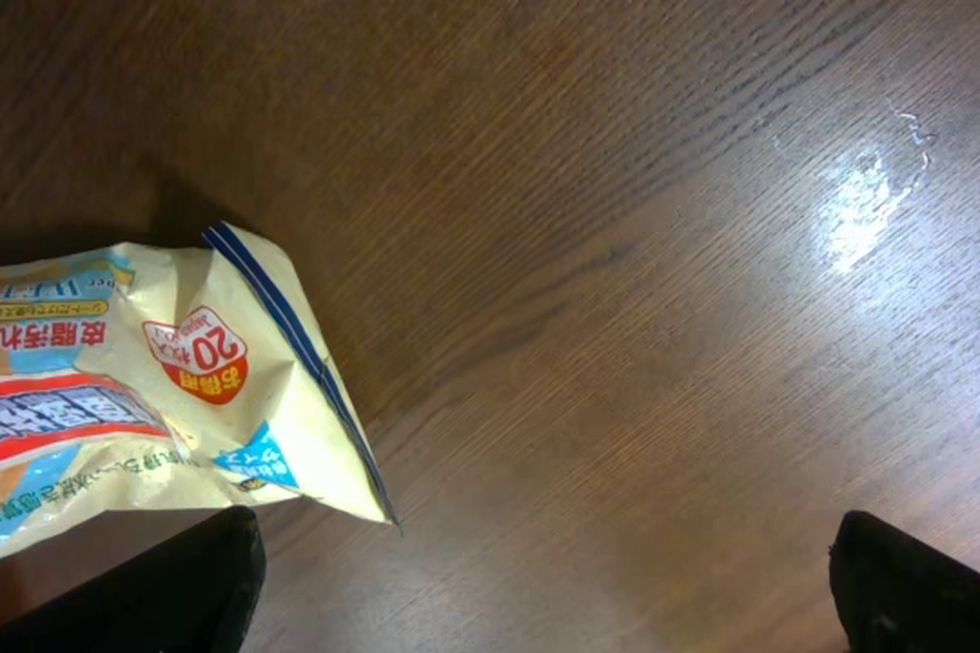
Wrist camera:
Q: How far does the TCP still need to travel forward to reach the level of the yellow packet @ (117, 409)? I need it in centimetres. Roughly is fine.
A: 10 centimetres
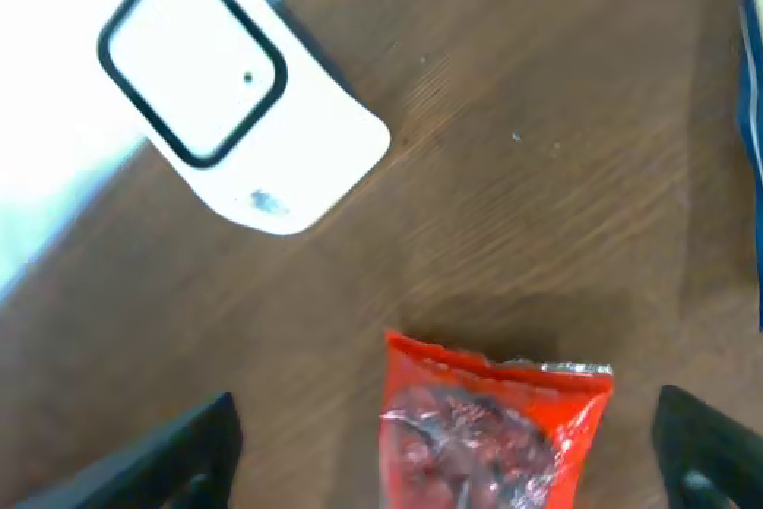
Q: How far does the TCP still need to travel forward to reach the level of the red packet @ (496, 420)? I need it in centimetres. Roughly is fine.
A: 8 centimetres
